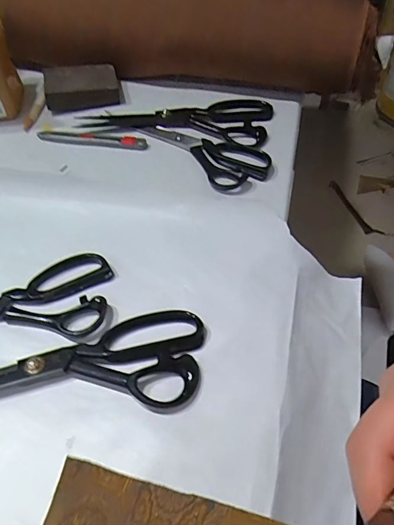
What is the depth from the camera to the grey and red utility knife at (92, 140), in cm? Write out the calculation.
Opposite edges: (37, 135), (147, 144)
True span across the view ≈ 13.9 cm
Span in the image = √((147 − 37)² + (144 − 135)²) = 110 px
Focal length ≈ 420 px
Depth = focal length × true span / span in the image = 420 × 13.9 / 110 = 53.1 cm
